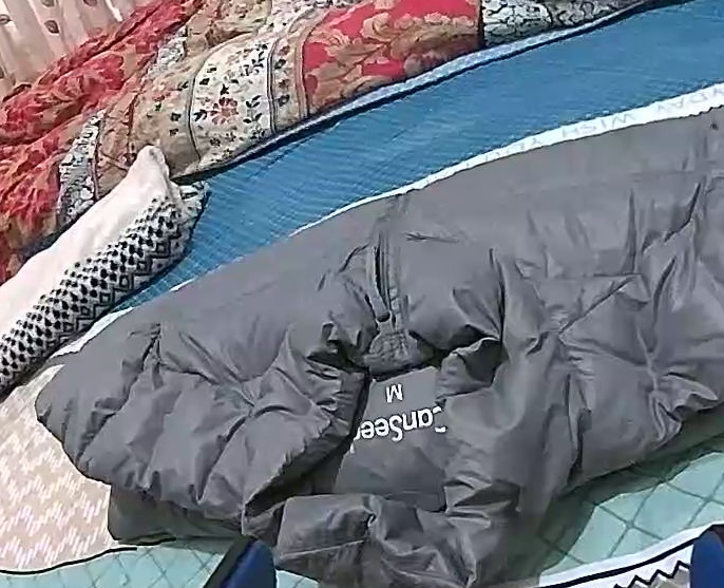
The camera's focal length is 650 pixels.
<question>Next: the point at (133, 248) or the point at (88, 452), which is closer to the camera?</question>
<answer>the point at (88, 452)</answer>
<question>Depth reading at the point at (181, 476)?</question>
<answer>32.2 cm</answer>
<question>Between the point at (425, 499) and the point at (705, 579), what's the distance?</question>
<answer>17.8 cm</answer>
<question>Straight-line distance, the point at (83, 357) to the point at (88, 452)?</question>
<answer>7.4 cm</answer>
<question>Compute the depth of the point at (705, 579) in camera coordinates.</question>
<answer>9.5 cm</answer>
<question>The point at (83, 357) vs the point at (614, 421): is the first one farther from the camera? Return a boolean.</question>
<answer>true</answer>
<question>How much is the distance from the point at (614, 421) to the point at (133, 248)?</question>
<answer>60.8 cm</answer>
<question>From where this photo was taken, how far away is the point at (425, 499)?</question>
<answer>26.6 cm</answer>
